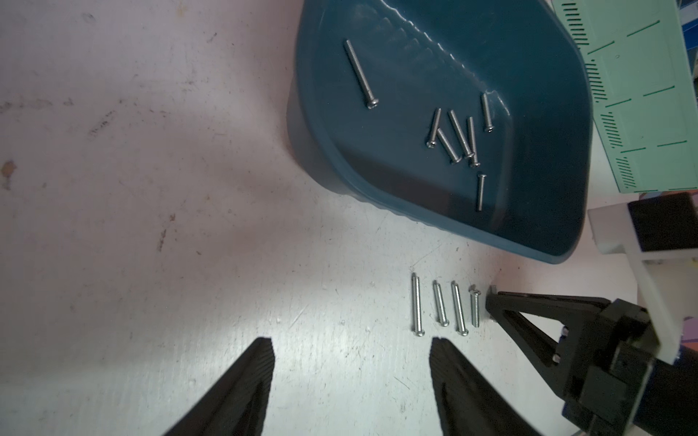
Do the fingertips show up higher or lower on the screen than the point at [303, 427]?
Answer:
In the image, the fingertips appear higher than the point at [303, 427].
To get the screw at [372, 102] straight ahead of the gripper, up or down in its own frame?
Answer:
To aim directly at the screw at [372, 102], the end effector must shift, in its own frame, up.
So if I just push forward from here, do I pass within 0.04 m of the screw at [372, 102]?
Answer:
no
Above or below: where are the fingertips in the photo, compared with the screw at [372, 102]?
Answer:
In the photo, the fingertips are below the screw at [372, 102].
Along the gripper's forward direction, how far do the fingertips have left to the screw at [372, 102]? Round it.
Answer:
The forward distance from the fingertips along the tool axis to the screw at [372, 102] is 12 cm.
